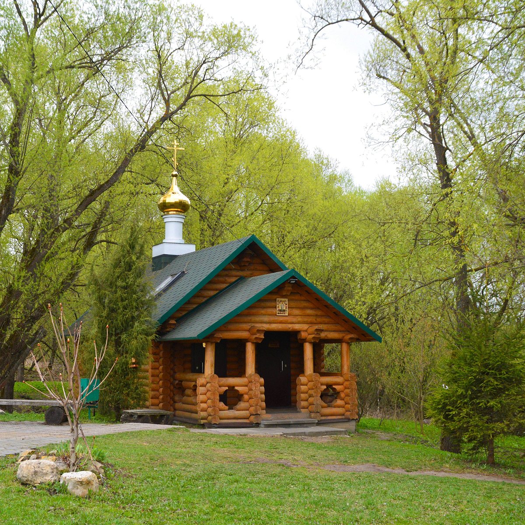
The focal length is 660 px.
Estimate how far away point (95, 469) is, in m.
8.23
